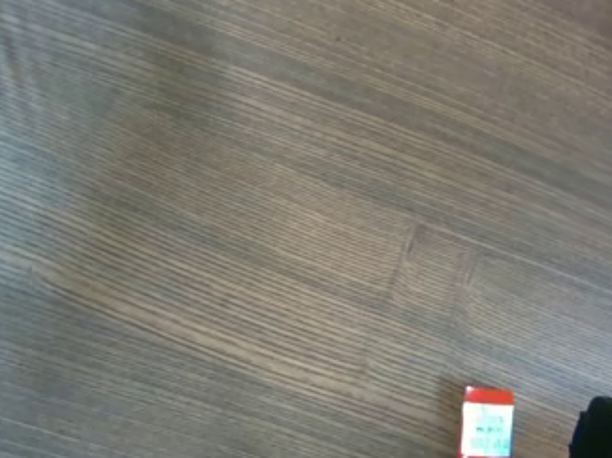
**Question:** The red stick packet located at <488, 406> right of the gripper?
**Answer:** Yes.

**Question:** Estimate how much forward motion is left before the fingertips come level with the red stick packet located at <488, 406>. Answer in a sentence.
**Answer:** Ignoring sideways offset, the red stick packet located at <488, 406> is ahead of the fingertips along the tool axis by 165 mm.

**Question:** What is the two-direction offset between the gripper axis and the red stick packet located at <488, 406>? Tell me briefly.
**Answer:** You'd move 110 mm right and 151 mm down.

